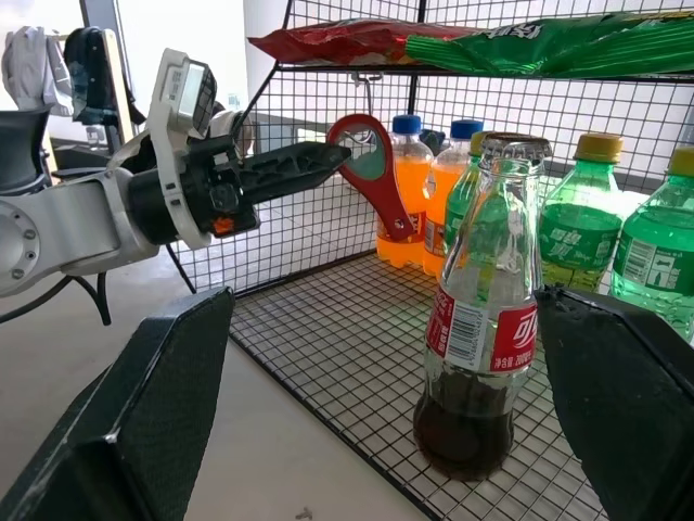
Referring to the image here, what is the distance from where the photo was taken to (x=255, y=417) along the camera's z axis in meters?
0.268

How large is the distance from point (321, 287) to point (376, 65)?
0.214 m

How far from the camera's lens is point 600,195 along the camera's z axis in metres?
0.304

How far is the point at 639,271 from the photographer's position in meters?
0.289

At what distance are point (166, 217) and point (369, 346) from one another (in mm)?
176

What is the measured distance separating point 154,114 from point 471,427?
9.35 inches

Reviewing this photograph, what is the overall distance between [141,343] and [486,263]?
15.7 cm

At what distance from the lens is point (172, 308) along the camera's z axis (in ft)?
0.265

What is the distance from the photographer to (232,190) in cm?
24.8

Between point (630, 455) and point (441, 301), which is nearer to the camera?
point (630, 455)

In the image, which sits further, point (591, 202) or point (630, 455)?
point (591, 202)

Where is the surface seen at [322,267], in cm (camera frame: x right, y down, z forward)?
(-2.3, 0.8, 45.5)

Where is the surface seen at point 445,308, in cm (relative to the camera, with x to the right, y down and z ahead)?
(4.8, 2.3, 20.7)

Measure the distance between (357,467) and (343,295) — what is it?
190 millimetres

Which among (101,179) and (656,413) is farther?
(101,179)

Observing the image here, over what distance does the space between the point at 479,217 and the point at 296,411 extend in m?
0.168

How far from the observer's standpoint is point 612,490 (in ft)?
0.236

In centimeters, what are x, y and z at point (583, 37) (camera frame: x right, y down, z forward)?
(10.1, -9.4, 18.0)

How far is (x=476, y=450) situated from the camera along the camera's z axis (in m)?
0.214

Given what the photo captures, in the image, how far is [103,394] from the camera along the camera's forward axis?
6.0 cm

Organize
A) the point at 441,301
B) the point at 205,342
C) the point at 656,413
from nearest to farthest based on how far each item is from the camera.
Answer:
the point at 656,413, the point at 205,342, the point at 441,301

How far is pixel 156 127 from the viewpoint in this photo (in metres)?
0.240

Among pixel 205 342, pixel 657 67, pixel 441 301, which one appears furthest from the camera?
pixel 441 301
